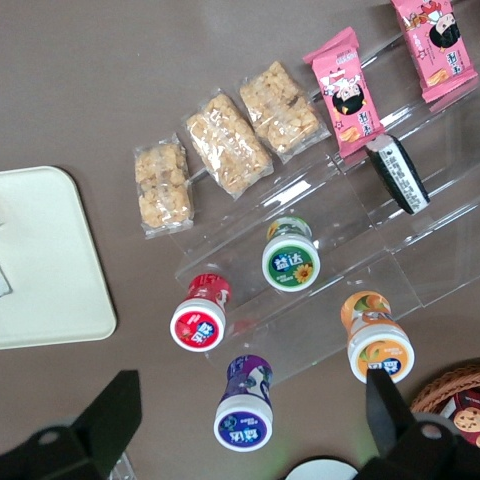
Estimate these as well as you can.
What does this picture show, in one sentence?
A gripper's view of packaged snacks and small labelled containers arranged on and around a clear plastic rack.
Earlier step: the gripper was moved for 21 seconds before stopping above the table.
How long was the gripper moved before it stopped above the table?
21 seconds
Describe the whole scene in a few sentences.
Several small labelled containers with white lids and some wrapped snacks are spread over a grey-brown surface, around and on a clear stepped plastic rack. A white tray is on the left, and part of a woven basket shows at the lower right. Dark gripper fingers reach in from the bottom edge.
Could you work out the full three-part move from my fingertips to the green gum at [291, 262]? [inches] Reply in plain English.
To get to the green gum at [291, 262]: 0.7 inches right, 0.2 inches up and 8.4 inches forward.
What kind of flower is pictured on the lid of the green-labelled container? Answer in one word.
Sunflower
